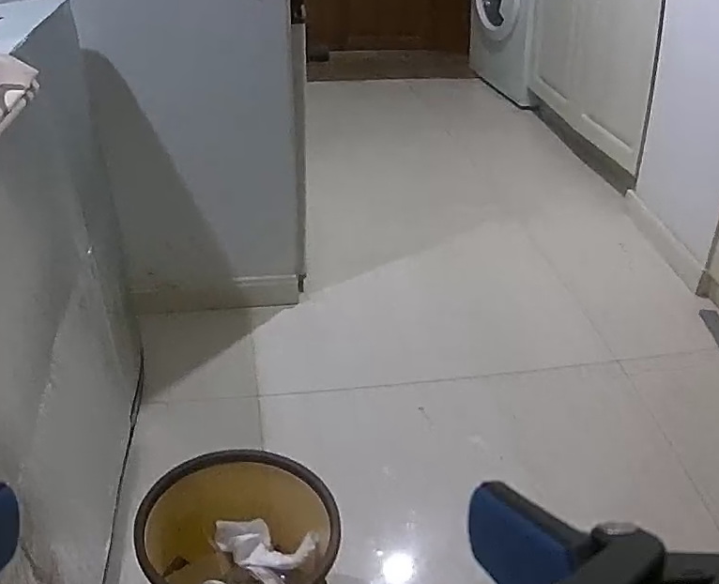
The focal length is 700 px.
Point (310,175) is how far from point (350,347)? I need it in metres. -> Roughly 0.881 metres.
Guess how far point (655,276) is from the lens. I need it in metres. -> Roughly 1.776 metres.
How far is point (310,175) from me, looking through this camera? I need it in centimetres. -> Roughly 220.4 centimetres.
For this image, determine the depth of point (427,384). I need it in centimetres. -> Roughly 139.5 centimetres.
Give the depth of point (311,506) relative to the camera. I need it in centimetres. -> Roughly 85.3 centimetres.
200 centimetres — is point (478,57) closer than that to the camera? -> No.
